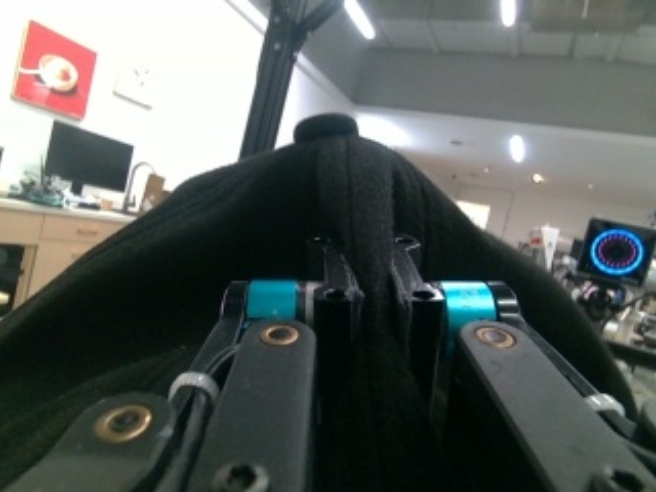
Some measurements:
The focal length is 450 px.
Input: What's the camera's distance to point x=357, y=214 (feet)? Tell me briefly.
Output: Point x=357, y=214 lies at roughly 0.4 feet from the camera.
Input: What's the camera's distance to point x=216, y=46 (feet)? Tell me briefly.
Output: Point x=216, y=46 lies at roughly 13.1 feet from the camera.
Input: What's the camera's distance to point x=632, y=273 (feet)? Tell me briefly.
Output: Point x=632, y=273 lies at roughly 3.0 feet from the camera.
